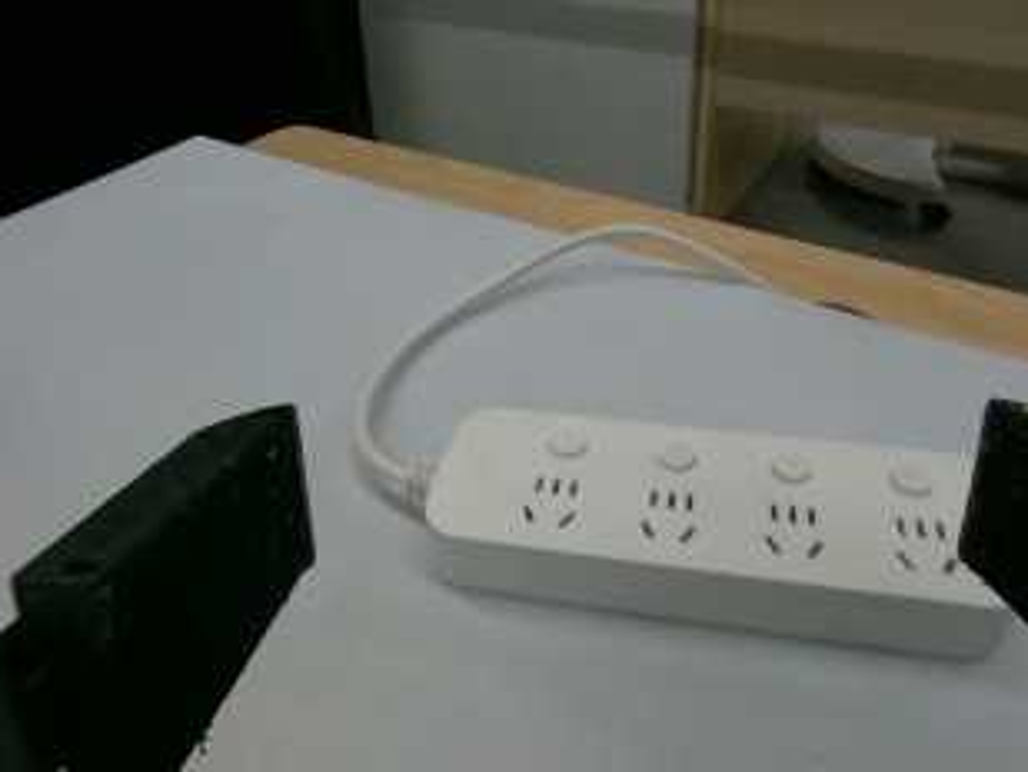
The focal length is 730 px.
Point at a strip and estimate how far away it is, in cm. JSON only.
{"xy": [710, 527], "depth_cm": 25.0}
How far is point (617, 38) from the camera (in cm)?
147.0
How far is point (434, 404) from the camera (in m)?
0.35
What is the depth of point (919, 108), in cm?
131.6
